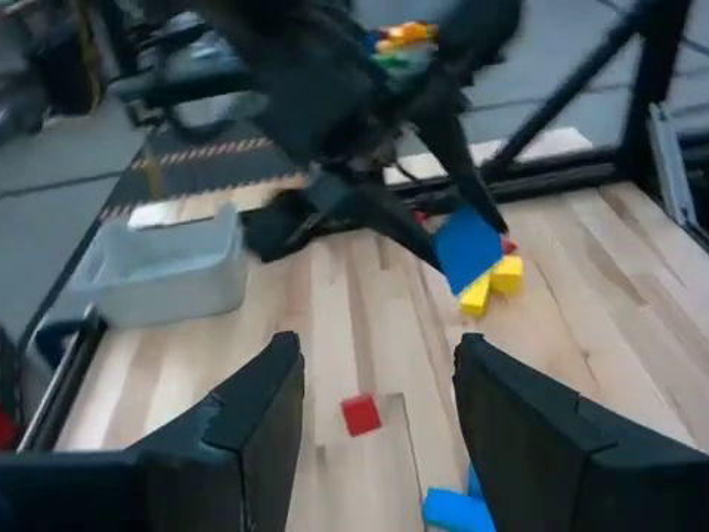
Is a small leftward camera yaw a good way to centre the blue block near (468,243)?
no
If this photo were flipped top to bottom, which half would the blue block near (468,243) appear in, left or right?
right
